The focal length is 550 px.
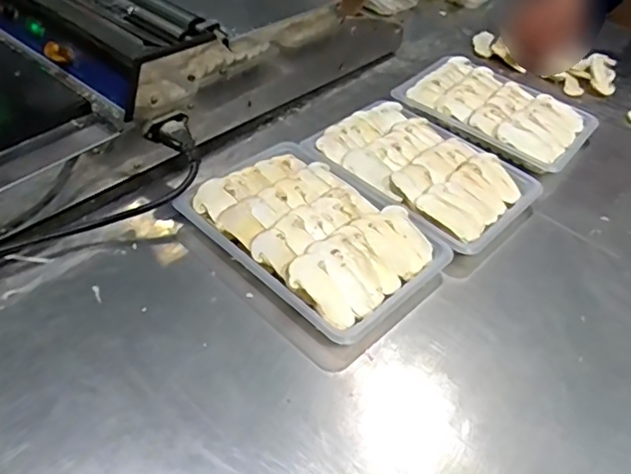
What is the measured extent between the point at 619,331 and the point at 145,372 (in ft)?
1.233

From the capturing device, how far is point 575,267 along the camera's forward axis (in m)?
0.501

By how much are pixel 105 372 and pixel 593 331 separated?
0.379 metres

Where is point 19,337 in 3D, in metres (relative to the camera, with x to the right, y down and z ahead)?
(-0.213, 0.072, 0.397)

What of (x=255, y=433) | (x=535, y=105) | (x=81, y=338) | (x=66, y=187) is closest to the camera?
(x=255, y=433)

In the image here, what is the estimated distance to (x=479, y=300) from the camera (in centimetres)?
45.5

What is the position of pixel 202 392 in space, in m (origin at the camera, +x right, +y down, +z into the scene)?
(-0.077, 0.107, 0.378)

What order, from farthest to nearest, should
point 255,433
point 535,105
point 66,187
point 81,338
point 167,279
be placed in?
point 535,105 > point 66,187 > point 167,279 > point 81,338 > point 255,433

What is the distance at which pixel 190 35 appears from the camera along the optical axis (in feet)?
1.675

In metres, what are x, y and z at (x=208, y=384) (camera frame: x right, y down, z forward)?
(-0.074, 0.102, 0.382)

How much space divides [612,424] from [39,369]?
0.407 metres

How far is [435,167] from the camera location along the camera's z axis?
545 mm

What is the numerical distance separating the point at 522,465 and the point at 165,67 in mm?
514

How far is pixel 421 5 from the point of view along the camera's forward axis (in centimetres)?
91.4

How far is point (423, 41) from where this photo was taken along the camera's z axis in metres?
0.820

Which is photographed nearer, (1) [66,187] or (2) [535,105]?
(1) [66,187]

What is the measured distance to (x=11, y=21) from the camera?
603 mm

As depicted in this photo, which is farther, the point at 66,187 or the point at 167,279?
the point at 66,187

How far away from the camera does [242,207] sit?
1.567 ft

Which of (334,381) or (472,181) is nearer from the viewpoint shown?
(334,381)

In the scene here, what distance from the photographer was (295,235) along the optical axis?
45.1cm

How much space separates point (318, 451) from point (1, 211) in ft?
1.010
